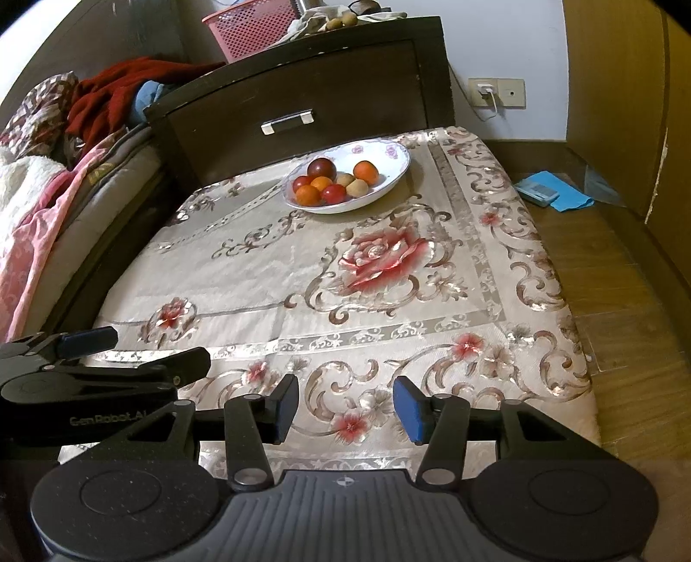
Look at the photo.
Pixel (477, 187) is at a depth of 342 millimeters.
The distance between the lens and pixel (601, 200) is 614 millimeters.
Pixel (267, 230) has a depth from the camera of 410 millimeters.
